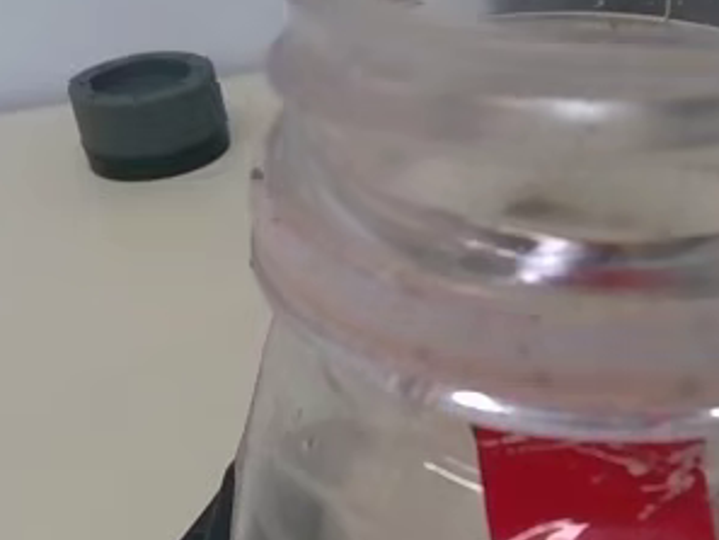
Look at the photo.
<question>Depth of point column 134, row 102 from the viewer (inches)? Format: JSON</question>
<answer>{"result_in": 16.4}</answer>
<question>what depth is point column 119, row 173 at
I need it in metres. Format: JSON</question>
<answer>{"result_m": 0.442}</answer>
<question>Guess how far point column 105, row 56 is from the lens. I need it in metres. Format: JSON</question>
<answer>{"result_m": 0.539}</answer>
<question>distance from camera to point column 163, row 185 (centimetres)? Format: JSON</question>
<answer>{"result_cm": 43.7}</answer>
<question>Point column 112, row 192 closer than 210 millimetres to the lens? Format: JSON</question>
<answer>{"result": false}</answer>
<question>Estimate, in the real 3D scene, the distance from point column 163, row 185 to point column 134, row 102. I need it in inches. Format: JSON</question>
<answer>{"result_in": 1.5}</answer>
